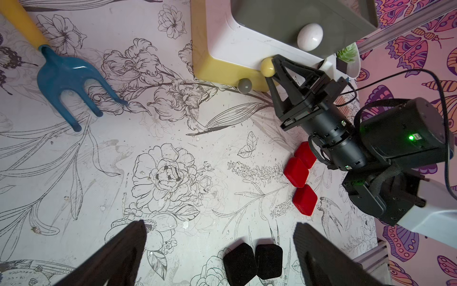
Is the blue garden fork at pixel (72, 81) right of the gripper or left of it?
The answer is left.
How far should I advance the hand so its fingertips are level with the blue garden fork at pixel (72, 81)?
I'd say 175 millimeters.
